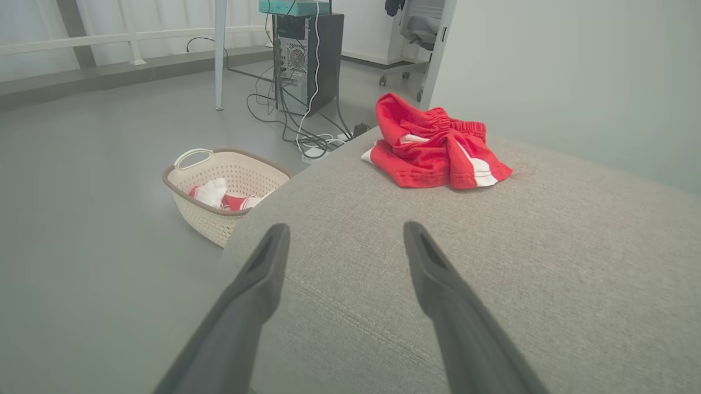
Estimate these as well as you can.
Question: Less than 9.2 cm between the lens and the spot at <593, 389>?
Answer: No

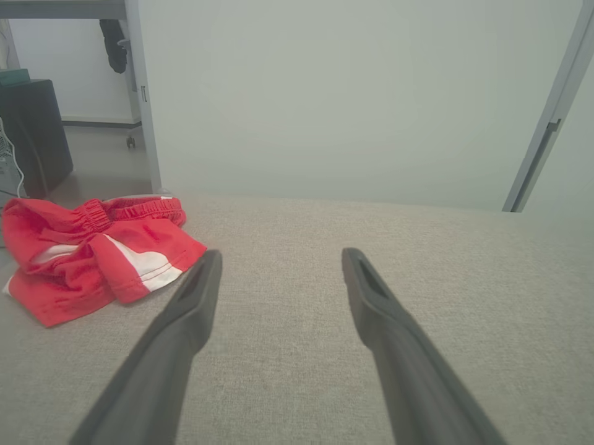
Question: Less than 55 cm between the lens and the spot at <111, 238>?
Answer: Yes

